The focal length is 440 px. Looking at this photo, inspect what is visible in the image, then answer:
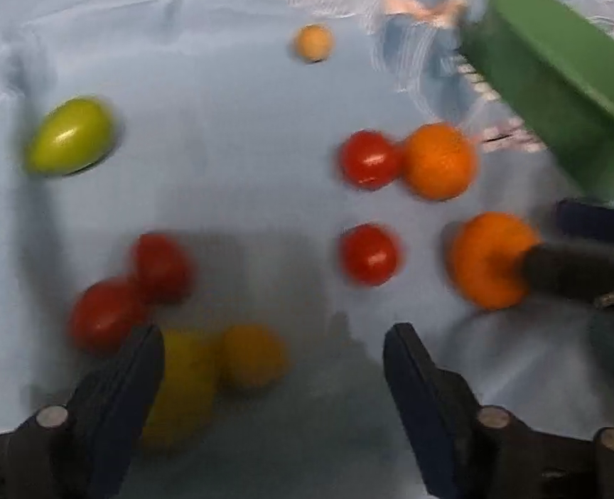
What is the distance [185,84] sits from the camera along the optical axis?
0.24 metres

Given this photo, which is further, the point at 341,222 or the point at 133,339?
the point at 341,222

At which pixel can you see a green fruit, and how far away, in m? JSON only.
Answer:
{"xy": [69, 136], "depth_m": 0.173}

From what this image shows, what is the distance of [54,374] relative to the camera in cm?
12.8

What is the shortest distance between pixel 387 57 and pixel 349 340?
0.719 ft

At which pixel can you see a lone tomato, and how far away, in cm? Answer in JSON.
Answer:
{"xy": [369, 254], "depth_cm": 18.4}

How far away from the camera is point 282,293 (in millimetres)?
185

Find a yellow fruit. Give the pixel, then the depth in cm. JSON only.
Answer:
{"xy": [182, 388], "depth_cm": 12.9}

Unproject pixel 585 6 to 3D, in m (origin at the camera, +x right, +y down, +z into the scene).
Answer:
(0.501, -0.412, 0.560)

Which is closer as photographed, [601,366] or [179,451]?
[179,451]

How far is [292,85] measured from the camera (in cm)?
26.2

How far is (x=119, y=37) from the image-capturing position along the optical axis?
0.766ft

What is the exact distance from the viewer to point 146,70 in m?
0.24

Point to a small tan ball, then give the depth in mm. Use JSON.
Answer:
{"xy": [313, 42], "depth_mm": 270}

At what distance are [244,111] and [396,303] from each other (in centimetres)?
13.6

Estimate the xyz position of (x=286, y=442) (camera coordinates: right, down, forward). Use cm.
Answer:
(-0.7, 7.1, 14.9)

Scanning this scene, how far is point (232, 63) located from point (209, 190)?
0.11 meters

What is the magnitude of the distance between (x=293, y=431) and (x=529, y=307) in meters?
0.13

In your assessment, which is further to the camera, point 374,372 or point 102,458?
point 374,372

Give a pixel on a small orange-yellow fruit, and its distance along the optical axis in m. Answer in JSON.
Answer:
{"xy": [252, 357], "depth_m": 0.149}

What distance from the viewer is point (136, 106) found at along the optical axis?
0.22 m

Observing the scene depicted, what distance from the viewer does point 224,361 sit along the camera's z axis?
0.15m
